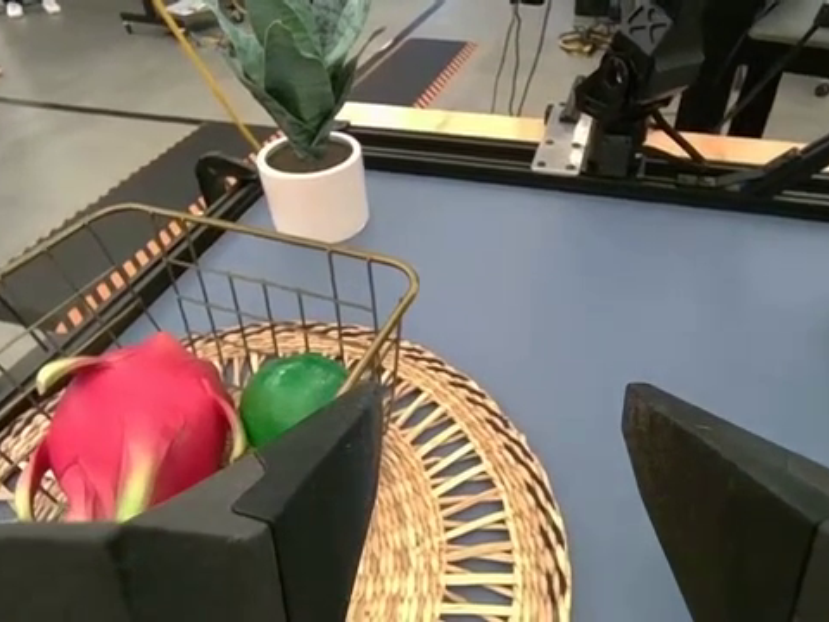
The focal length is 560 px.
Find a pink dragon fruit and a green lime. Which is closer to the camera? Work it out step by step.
Pink dragon fruit: at (128, 424), depth ~ 26.4 cm
Green lime: at (289, 396), depth ~ 29.6 cm
Depths: 26.4 < 29.6
Closer: pink dragon fruit
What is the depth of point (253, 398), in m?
0.305
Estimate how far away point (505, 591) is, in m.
0.283
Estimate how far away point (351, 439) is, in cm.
8.4
